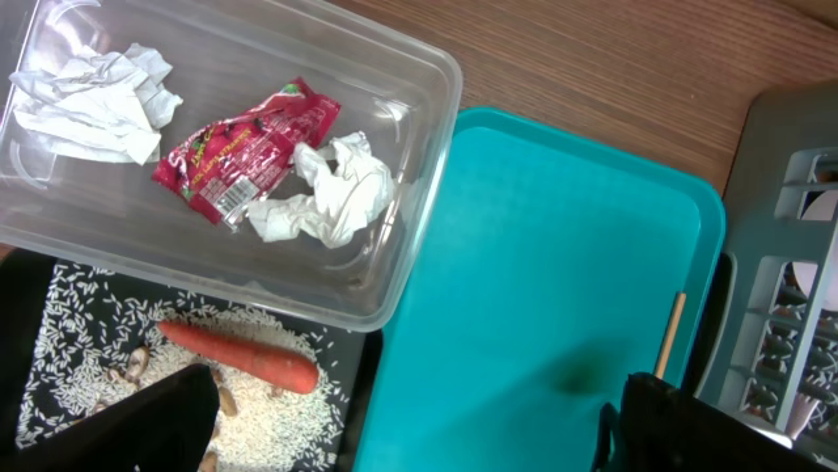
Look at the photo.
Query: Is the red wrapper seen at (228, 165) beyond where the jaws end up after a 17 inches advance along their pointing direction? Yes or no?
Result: No
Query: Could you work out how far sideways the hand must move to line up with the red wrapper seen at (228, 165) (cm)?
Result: Roughly 14.6 centimetres left.
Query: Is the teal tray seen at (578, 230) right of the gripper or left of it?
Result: Going by the photo, right.
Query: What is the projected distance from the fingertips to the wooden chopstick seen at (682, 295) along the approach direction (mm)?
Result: The wooden chopstick seen at (682, 295): 281 millimetres.
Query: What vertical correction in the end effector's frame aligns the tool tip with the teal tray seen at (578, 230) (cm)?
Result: The gripper should go 9.8 centimetres down.
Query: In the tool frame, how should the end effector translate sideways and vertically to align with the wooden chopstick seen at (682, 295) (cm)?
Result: You'd move 26.1 centimetres right and 16.5 centimetres down.
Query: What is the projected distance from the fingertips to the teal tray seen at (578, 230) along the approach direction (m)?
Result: Something like 0.292 metres.
